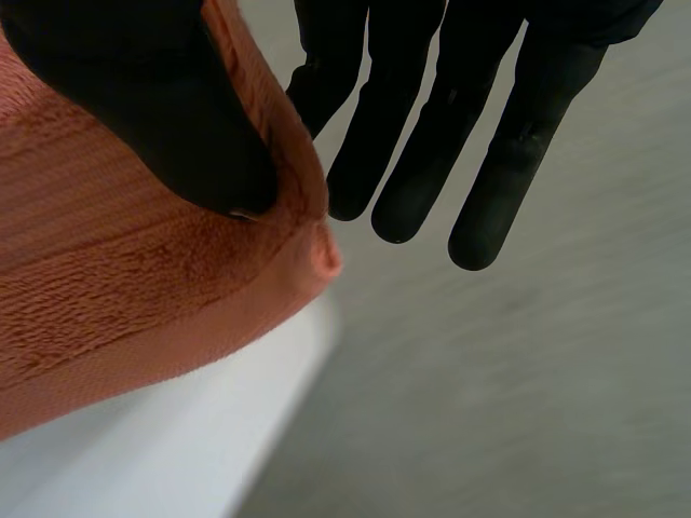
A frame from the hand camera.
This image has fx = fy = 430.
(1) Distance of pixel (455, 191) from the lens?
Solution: 56.5 centimetres.
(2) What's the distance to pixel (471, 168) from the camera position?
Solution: About 55.3 centimetres from the camera.
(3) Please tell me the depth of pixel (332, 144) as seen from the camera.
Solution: I'd estimate 57.9 centimetres.
